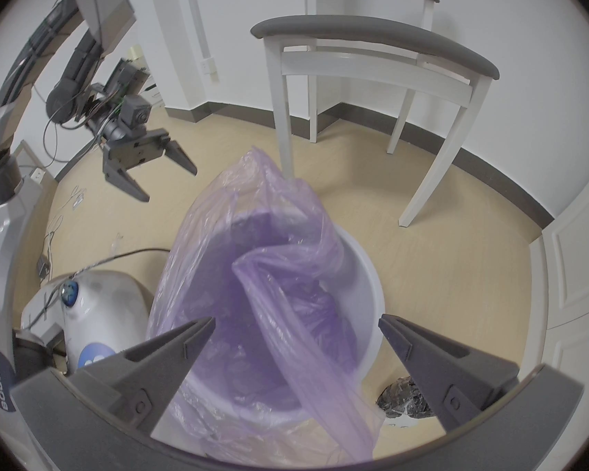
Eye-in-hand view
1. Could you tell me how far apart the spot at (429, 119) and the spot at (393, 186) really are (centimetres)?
39.6 centimetres
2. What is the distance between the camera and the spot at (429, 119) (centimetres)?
54.9 centimetres
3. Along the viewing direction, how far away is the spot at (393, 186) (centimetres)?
54.6 centimetres
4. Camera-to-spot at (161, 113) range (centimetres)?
126.2 centimetres
